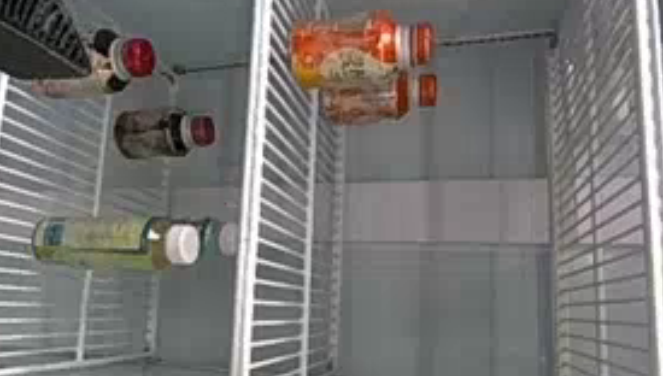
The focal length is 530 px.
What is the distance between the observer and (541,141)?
28.58 inches

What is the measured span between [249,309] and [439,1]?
1.502ft

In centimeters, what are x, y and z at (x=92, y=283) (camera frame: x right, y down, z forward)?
(-30.7, 12.2, 63.9)

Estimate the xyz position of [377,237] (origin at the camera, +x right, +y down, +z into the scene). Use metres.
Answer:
(0.061, 0.069, 0.732)

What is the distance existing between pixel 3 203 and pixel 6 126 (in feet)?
0.31

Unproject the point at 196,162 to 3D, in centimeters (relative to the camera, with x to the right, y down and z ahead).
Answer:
(-21.4, -3.9, 81.4)

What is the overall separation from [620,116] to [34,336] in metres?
0.61

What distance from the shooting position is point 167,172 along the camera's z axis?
2.681 feet

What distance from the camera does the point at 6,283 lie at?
1.711 ft

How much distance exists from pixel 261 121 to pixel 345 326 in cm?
38.5

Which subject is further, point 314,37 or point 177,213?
point 177,213

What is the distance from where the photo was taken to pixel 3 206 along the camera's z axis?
52.7 centimetres

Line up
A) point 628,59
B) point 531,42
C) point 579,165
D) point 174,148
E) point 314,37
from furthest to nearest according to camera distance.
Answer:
point 531,42 > point 174,148 > point 579,165 > point 314,37 > point 628,59

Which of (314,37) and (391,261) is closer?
(314,37)

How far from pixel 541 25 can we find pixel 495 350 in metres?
0.42

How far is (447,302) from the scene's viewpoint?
0.70 metres

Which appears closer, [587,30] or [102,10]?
[587,30]

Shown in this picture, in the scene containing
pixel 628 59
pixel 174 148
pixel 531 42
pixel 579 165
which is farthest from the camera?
pixel 531 42

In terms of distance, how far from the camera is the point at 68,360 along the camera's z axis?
23.36 inches

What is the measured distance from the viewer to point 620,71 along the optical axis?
0.43m

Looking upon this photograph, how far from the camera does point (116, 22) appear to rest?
69.9 cm

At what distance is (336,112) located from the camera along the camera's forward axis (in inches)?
24.69

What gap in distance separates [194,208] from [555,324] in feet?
1.72
